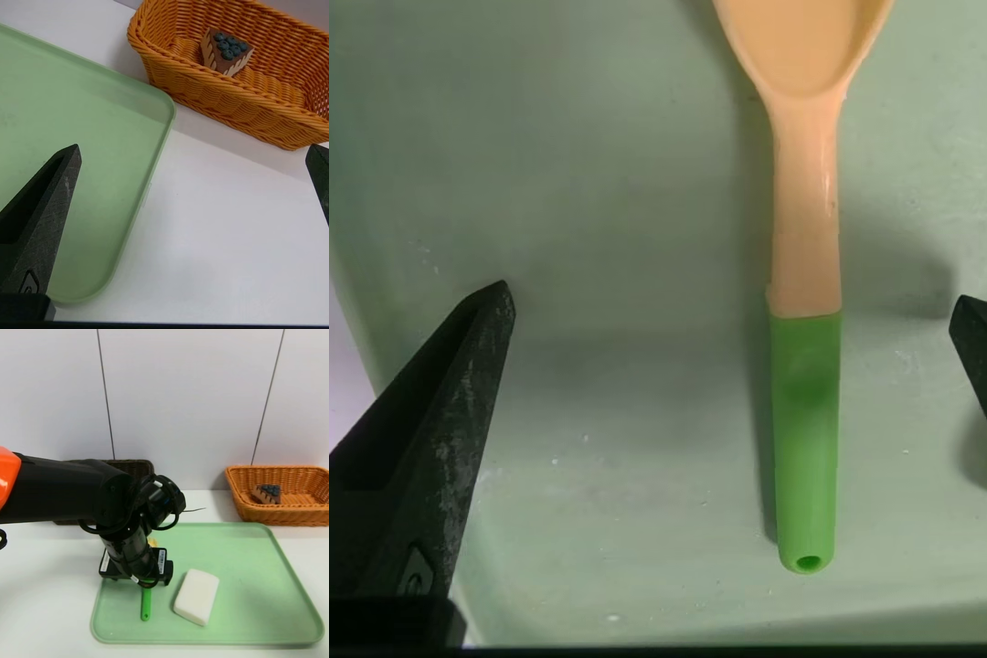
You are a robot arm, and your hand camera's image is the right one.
**Question:** what is distance of the green handle seen at x=804, y=366 to the camera
A rough figure will do. Tell me briefly.
**Answer:** Around 11cm.

